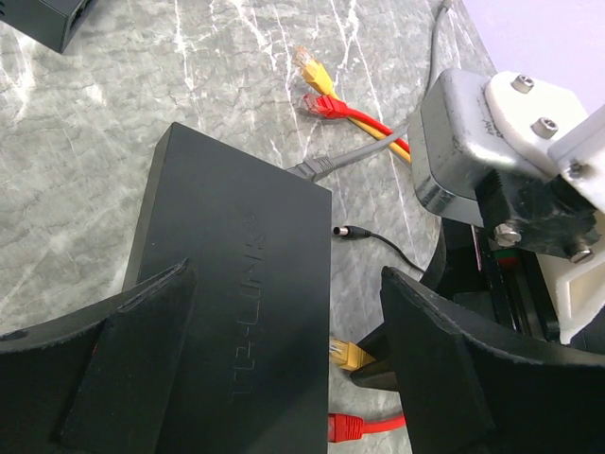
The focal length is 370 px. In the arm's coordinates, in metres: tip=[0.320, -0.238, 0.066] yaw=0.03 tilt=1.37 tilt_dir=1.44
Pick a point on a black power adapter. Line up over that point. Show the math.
Black power adapter: pixel (51, 21)
Where the gripper would land: (286, 273)
Offset right in the picture ~ -0.105 m
Offset up in the picture ~ 0.099 m
Picture right, in the arm's axes = (cos(yaw), sin(yaw)) = (cos(0.03), sin(0.03)) = (1.000, 0.030)
Picture up, in the arm's axes = (-sin(yaw), cos(yaw)) = (-0.030, 1.000)
Move = offset right * picture right + offset up * picture up = -0.105 * (1.000, 0.030) + 0.099 * (-0.030, 1.000) = (-0.108, 0.096) m
Target = tip + move = (0.320, -0.238) + (-0.108, 0.096) = (0.212, -0.142) m
Length of the move = sqrt((-0.108)**2 + 0.096**2) = 0.144 m
Lined up already (within 0.02 m)? 0.144 >= 0.02, so no
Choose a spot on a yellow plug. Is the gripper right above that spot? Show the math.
Yellow plug: pixel (347, 355)
Where the gripper would land: (286, 273)
Offset right in the picture ~ 0.070 m
Offset up in the picture ~ -0.023 m
Picture right, in the arm's axes = (cos(yaw), sin(yaw)) = (cos(0.03), sin(0.03)) = (1.000, 0.030)
Picture up, in the arm's axes = (-sin(yaw), cos(yaw)) = (-0.030, 1.000)
Move = offset right * picture right + offset up * picture up = 0.070 * (1.000, 0.030) + (-0.023) * (-0.030, 1.000) = (0.071, -0.021) m
Target = tip + move = (0.320, -0.238) + (0.071, -0.021) = (0.391, -0.259) m
Length of the move = sqrt(0.071**2 + (-0.021)**2) = 0.074 m
Lined up (within 0.02 m)? 0.074 >= 0.02, so no
